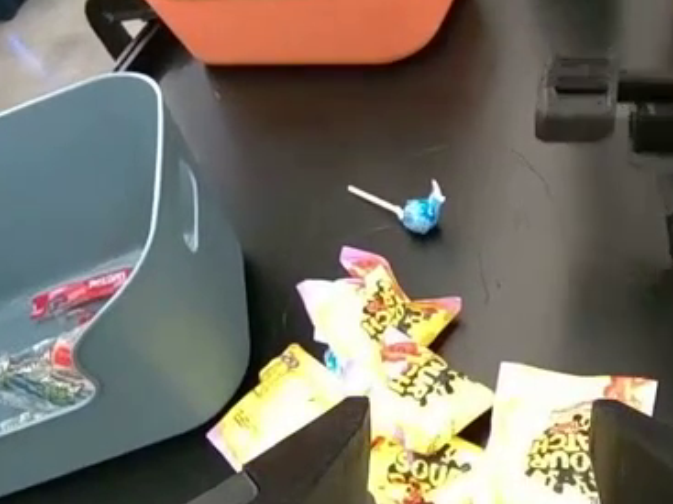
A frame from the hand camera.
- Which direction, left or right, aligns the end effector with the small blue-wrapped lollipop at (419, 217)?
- Left.
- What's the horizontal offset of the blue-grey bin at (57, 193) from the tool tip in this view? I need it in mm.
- Left by 247 millimetres.
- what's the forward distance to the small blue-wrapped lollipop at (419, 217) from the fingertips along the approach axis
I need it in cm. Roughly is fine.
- Roughly 27 centimetres.
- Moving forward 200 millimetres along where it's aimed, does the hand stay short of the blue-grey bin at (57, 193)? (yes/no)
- Yes.
